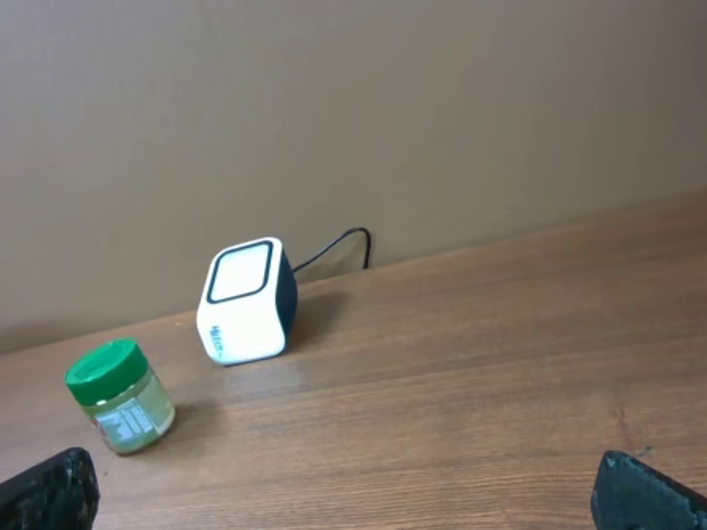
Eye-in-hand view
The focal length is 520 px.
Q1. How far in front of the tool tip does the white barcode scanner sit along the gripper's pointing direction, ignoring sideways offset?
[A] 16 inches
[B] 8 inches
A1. A

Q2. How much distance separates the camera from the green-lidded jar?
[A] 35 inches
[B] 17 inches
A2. B

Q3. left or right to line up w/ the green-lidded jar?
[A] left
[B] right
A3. A

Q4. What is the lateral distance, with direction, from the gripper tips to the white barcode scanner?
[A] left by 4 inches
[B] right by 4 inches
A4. A

